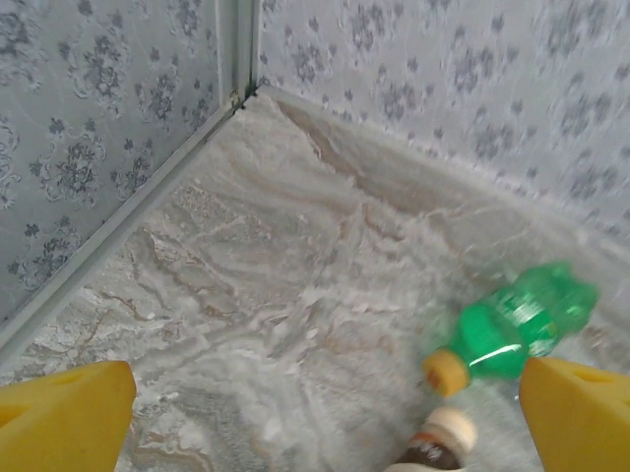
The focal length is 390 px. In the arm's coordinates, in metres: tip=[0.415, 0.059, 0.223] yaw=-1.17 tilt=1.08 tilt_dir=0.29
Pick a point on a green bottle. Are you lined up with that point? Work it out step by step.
Green bottle: at (512, 329)
Spot straight below the gripper: (264, 464)
Gap right in the image ≈ 0.165 m
Gap up in the image ≈ 0.080 m
Image right, in the arm's axes = (cos(yaw), sin(yaw)) = (cos(-1.17), sin(-1.17)) = (0.390, -0.921)
Image up, in the arm's axes = (-sin(yaw), cos(yaw)) = (0.921, 0.390)
Move = gap right · image right + gap up · image up = 0.165 · (0.390, -0.921) + 0.080 · (0.921, 0.390) = (0.138, -0.121) m
New position = tip + move = (0.415, 0.059) + (0.138, -0.121) = (0.553, -0.062) m
Distance to move = √(0.138² + (-0.121)²) = 0.184 m
Lined up (within 0.02 m)? 0.184 ≥ 0.02, so no
